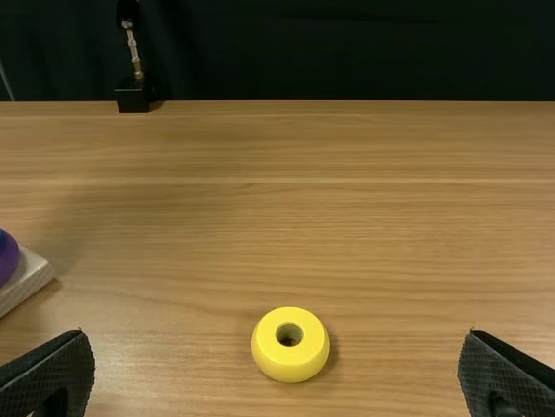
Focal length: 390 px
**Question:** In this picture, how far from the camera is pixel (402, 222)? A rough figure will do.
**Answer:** 36 cm

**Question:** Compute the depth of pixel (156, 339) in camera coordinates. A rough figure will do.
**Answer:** 26 cm

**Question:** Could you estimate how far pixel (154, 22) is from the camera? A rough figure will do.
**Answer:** 65 cm

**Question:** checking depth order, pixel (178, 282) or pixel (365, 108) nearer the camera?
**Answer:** pixel (178, 282)

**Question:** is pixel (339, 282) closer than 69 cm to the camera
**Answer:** yes

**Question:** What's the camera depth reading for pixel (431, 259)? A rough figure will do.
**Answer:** 32 cm

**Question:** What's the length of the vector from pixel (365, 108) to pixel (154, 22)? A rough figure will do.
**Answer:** 39 cm

